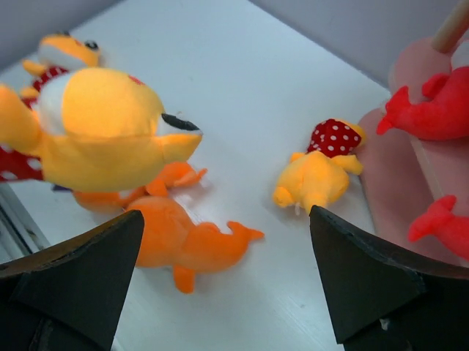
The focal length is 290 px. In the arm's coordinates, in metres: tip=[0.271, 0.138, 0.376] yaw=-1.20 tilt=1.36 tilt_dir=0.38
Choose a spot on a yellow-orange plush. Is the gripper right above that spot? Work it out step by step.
Yellow-orange plush: pixel (101, 134)
Spot straight below the gripper: (244, 292)
Error right in the picture: about -0.079 m
Error up in the picture: about 0.056 m
Picture right, in the arm's axes = (cos(yaw), sin(yaw)) = (cos(-1.20), sin(-1.20)) = (0.362, -0.932)
Picture up, in the arm's axes = (-sin(yaw), cos(yaw)) = (0.932, 0.362)
Move = error right * picture right + error up * picture up = -0.079 * (0.362, -0.932) + 0.056 * (0.932, 0.362) = (0.024, 0.094) m
New position = tip + move = (0.271, 0.138) + (0.024, 0.094) = (0.295, 0.232) m
Length of the move = sqrt(0.024^2 + 0.094^2) = 0.097 m
Lined up (within 0.02 m)? 0.097 >= 0.02, so no
